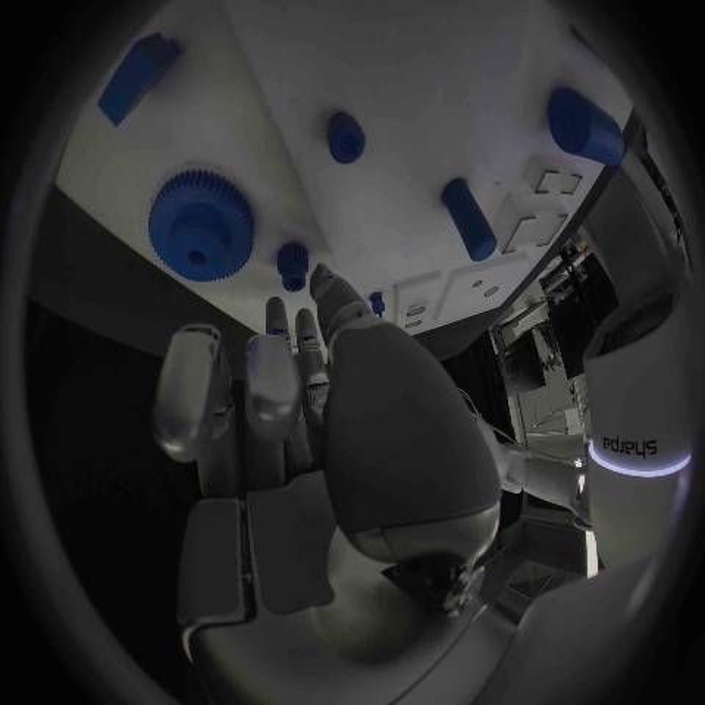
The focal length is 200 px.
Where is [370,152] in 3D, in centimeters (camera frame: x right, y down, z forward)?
(1.0, -7.1, 7.0)

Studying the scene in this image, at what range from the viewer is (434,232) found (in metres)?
0.119

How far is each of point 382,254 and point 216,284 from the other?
12.8 cm

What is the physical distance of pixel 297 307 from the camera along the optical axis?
18.8 cm

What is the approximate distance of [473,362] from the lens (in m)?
1.296

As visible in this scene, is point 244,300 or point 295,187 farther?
point 244,300

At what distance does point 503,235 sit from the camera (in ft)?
0.415

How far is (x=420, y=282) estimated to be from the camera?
18.8 cm

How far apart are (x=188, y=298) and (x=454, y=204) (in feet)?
0.669

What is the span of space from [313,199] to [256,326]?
145mm

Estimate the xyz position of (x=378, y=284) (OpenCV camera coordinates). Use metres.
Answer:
(0.029, -0.053, 0.187)

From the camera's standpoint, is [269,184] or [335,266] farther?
[335,266]

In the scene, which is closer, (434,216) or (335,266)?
(434,216)

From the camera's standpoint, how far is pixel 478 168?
0.078 m

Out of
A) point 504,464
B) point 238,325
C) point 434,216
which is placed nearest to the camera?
point 434,216

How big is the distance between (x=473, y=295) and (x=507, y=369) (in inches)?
57.60

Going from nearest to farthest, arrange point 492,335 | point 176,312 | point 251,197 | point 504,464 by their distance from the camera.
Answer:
point 251,197 < point 176,312 < point 504,464 < point 492,335

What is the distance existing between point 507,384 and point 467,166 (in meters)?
1.651

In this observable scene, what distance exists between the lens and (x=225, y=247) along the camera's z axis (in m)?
0.086

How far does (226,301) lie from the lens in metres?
0.151

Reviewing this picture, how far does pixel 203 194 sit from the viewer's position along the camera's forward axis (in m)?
0.065

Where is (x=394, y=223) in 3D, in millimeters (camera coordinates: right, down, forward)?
(28, -62, 109)

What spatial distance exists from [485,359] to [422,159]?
1580 millimetres
